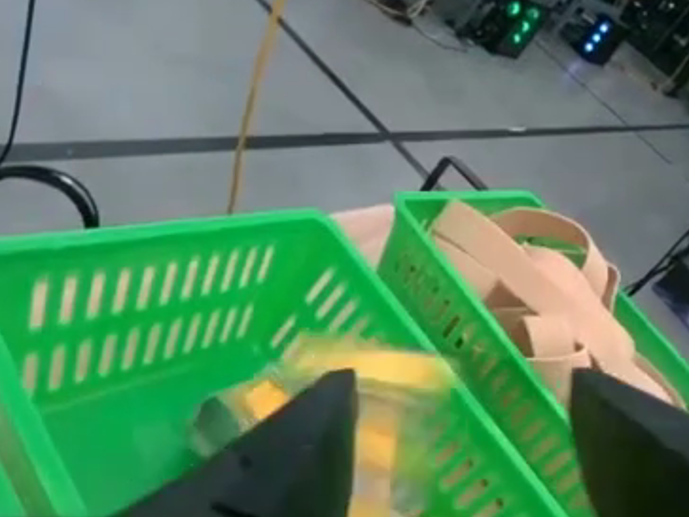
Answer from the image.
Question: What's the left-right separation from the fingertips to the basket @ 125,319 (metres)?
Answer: Estimate: 0.097m left.

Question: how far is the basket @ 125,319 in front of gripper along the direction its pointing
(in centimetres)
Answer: The basket @ 125,319 is 7.4cm ahead.

